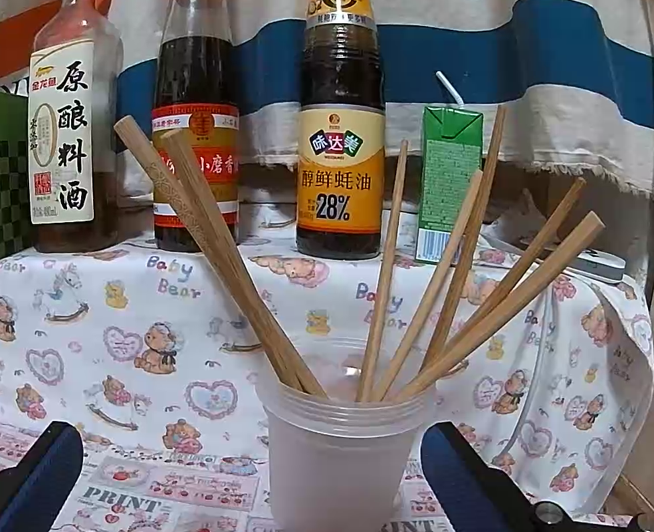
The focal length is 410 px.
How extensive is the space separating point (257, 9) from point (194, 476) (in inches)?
13.81

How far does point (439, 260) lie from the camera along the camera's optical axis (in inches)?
9.74

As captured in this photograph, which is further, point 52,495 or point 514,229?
point 514,229

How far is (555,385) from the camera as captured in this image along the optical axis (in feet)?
0.875

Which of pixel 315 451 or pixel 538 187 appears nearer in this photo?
pixel 315 451

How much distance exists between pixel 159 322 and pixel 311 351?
10.1cm

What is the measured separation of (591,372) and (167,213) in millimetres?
360

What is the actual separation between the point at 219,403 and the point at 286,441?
3.84 inches

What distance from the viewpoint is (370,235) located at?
0.884 feet

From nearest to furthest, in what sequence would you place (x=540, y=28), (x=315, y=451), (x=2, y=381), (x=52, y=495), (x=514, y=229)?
(x=52, y=495) → (x=315, y=451) → (x=540, y=28) → (x=2, y=381) → (x=514, y=229)

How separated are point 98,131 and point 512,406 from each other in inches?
14.74

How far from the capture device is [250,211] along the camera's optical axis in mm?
350

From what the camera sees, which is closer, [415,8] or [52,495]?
[52,495]

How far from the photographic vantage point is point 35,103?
230 mm

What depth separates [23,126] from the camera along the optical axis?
247 millimetres

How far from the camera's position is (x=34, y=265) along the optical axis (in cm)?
22.9

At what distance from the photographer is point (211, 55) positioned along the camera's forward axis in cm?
24.9

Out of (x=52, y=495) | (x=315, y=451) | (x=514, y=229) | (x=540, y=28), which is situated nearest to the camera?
(x=52, y=495)

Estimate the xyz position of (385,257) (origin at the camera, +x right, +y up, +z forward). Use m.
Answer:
(0.035, 0.005, 0.245)

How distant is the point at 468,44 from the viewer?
29.1cm

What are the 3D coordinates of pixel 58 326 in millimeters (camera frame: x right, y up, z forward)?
(-187, -40, 239)

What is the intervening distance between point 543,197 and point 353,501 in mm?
344

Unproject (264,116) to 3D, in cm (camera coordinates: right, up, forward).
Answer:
(-4.3, 11.3, 28.9)
